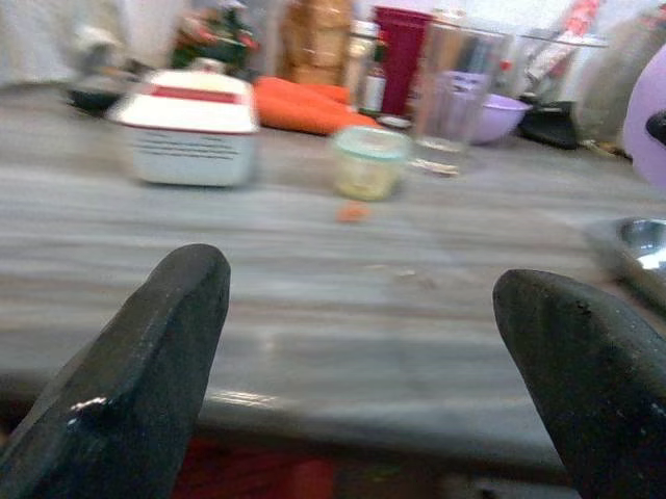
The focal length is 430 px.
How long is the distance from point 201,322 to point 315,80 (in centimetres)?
66.2

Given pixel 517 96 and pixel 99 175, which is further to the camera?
pixel 517 96

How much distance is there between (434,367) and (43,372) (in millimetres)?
180

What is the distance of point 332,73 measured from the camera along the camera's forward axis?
0.689 m

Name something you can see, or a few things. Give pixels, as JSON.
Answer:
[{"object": "shiny metal bowl", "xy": [637, 241]}]

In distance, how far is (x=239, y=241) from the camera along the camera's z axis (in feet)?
0.961

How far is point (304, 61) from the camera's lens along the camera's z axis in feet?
2.224

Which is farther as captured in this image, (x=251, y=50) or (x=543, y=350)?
(x=251, y=50)

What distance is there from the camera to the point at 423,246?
322 mm

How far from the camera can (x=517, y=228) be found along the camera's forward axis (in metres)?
0.379

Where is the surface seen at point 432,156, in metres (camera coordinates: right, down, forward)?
(0.105, -0.102, 0.473)

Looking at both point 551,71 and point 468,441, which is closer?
point 468,441

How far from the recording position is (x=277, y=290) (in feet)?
0.821

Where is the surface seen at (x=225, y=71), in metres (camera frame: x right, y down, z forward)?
(-0.161, -0.251, 0.600)

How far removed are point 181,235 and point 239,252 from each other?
0.146ft

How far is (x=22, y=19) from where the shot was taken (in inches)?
27.10

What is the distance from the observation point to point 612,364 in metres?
0.065

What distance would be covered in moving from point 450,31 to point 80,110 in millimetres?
425
